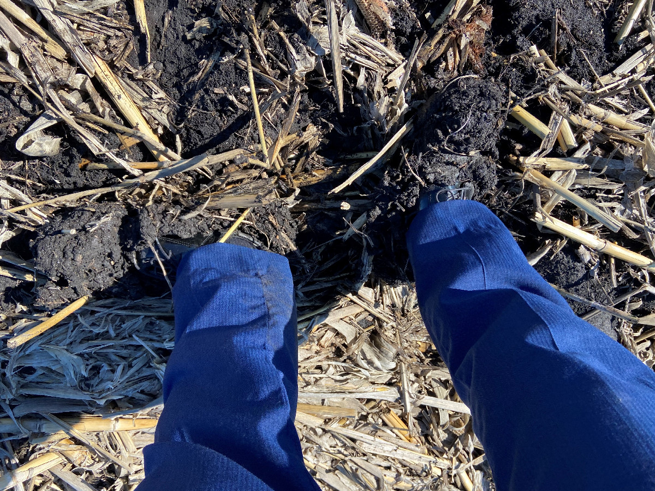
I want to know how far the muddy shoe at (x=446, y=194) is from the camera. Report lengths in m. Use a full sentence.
The muddy shoe at (x=446, y=194) appears at a camera distance of 0.745 metres.
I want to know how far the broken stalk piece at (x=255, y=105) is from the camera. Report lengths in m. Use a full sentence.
The broken stalk piece at (x=255, y=105) appears at a camera distance of 0.699 metres.
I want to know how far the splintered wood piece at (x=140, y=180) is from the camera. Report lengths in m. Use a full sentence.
The splintered wood piece at (x=140, y=180) appears at a camera distance of 0.713 metres.
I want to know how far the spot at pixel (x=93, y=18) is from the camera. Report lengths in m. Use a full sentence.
The spot at pixel (x=93, y=18) appears at a camera distance of 0.659 metres.
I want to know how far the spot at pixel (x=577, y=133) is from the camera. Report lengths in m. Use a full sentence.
The spot at pixel (x=577, y=133) appears at a camera distance of 0.759 metres.
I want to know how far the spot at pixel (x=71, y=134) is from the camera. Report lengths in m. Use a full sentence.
The spot at pixel (x=71, y=134) appears at a camera distance of 0.700 metres.
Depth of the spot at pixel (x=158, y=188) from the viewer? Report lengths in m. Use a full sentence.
Looking through the camera, the spot at pixel (x=158, y=188) is about 0.730 metres away.
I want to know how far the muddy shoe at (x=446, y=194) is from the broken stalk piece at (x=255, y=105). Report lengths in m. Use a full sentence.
The broken stalk piece at (x=255, y=105) lies at a distance from the muddy shoe at (x=446, y=194) of about 0.295 metres.
